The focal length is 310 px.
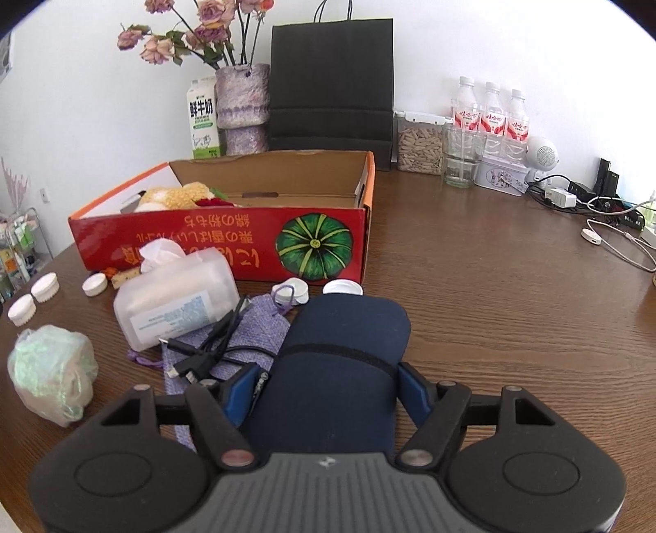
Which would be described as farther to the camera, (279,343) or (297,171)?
(297,171)

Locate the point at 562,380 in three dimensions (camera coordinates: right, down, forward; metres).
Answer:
(0.168, 0.061, 0.166)

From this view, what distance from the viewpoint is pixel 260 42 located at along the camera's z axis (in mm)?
516

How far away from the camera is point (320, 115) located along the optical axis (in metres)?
0.54

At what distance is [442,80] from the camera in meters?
0.51

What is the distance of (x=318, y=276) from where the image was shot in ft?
0.81

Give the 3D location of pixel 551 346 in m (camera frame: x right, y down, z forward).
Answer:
(0.176, 0.040, 0.192)

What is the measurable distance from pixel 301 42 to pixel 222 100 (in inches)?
8.44

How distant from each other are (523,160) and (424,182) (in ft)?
0.90

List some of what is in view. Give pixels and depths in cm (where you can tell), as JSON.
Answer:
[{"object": "black cable", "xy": [213, 349]}, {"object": "red box", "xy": [221, 242]}, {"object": "navy pouch", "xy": [340, 361]}, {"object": "tissue pack", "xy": [176, 299], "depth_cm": 17.6}, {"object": "purple cloth bag", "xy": [250, 323], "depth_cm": 20.8}]

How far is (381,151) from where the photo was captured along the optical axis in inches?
21.58

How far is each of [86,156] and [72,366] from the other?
1.19 metres

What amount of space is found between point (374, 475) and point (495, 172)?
60.9 cm

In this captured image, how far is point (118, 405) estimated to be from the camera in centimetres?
6.9

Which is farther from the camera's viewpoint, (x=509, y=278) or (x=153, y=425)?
(x=509, y=278)

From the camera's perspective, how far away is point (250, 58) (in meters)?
0.49

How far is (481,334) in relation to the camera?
0.21 m

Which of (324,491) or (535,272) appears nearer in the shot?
(324,491)
